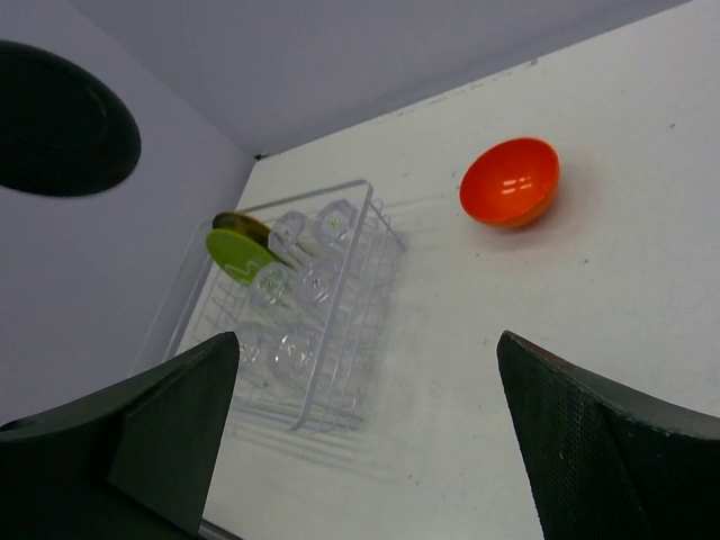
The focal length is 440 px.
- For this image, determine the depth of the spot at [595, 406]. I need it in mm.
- Somewhere near 86 mm.
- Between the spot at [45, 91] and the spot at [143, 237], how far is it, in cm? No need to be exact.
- roughly 57 cm
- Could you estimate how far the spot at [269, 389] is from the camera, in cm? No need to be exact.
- Around 64 cm.
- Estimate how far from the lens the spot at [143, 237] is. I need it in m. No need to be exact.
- It's about 0.86 m away.
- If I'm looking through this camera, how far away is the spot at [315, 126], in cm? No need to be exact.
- It's about 92 cm away.
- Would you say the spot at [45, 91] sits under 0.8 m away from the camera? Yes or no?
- Yes.
